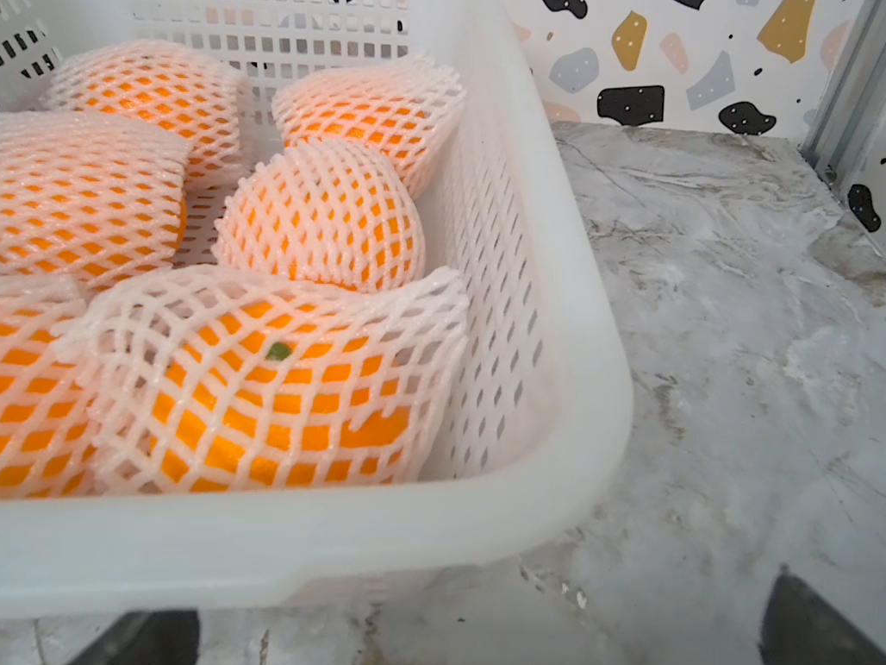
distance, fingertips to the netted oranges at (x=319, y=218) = 16.2 cm.
